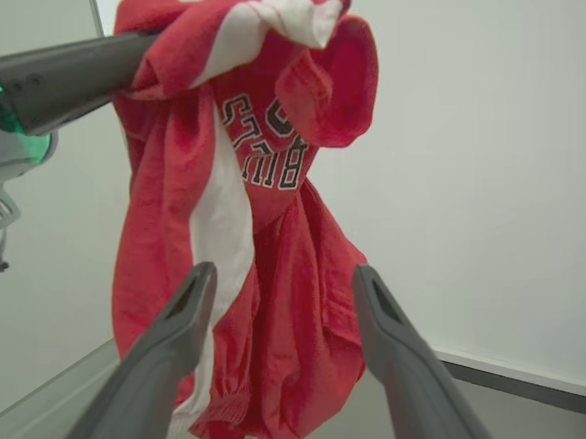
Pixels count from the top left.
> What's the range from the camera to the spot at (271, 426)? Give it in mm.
192 millimeters, roughly.
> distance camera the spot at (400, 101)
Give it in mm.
Estimated at 614 millimeters.
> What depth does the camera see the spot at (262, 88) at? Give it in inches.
Its depth is about 5.9 inches.
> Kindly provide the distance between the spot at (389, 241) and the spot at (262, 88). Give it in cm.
About 60.2 centimeters.
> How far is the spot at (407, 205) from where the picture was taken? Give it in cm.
Roughly 66.3 centimeters from the viewpoint.
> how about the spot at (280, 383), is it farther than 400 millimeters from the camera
no
